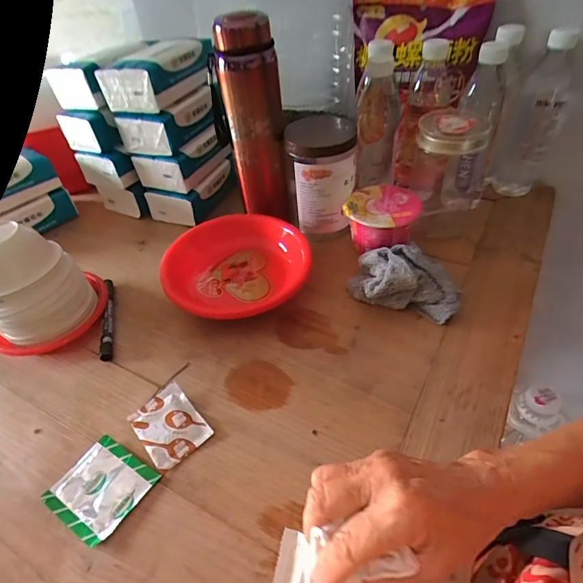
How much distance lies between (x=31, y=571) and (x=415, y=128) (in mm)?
685

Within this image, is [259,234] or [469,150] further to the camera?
[259,234]

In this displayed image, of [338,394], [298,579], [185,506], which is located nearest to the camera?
[298,579]

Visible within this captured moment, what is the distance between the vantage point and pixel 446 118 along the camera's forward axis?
51.9 cm

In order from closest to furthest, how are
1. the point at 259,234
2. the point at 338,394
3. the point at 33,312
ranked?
1. the point at 338,394
2. the point at 33,312
3. the point at 259,234

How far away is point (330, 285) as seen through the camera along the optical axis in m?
0.549

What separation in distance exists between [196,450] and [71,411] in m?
0.154

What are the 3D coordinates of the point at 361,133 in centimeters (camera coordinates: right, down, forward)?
(10.4, -23.5, 60.6)

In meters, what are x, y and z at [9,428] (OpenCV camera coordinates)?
(-0.299, 0.145, 0.432)

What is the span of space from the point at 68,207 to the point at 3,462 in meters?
0.432

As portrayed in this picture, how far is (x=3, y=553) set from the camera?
348mm

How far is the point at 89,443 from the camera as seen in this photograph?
1.361 ft

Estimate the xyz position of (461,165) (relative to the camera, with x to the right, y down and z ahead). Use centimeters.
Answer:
(24.4, -18.0, 58.5)

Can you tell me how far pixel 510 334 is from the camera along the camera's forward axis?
46.6 centimetres

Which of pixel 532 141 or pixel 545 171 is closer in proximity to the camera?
pixel 532 141

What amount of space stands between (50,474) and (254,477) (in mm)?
199

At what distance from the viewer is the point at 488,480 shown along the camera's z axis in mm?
250

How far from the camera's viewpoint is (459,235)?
1.927 feet

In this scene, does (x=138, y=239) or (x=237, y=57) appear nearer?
(x=237, y=57)

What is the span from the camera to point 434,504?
0.227 metres

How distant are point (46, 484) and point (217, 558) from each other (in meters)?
0.184

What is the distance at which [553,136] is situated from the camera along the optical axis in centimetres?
59.6

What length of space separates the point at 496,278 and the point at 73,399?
528 millimetres
